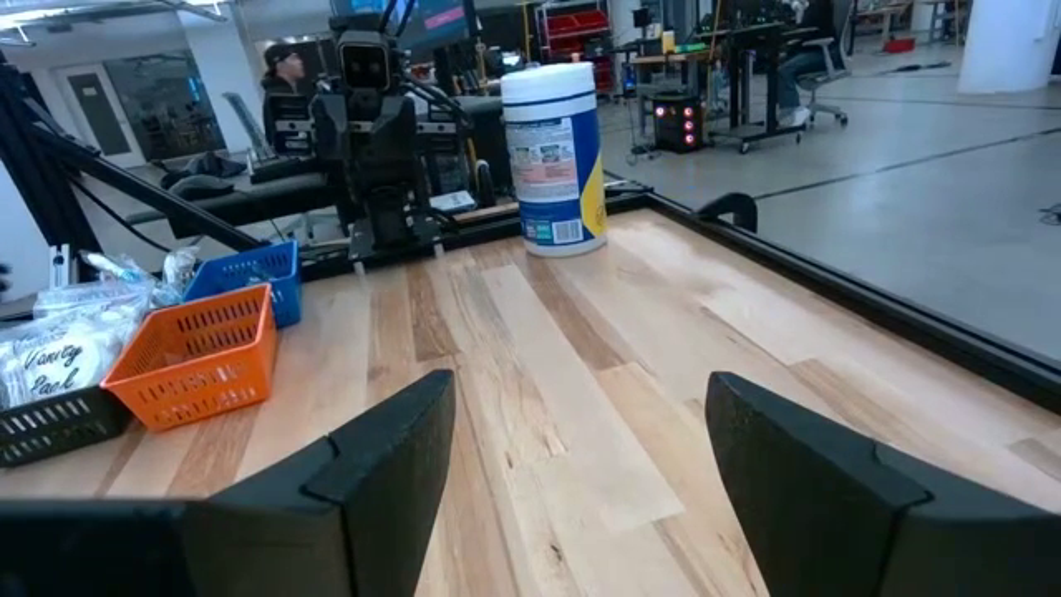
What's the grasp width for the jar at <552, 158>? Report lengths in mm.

103 mm.

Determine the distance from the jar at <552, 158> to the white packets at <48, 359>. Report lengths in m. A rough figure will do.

0.49 m.

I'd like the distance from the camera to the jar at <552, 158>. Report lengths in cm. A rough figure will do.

60 cm.

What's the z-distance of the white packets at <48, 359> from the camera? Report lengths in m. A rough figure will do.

0.43 m.

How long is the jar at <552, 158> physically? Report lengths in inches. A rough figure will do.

8 in.

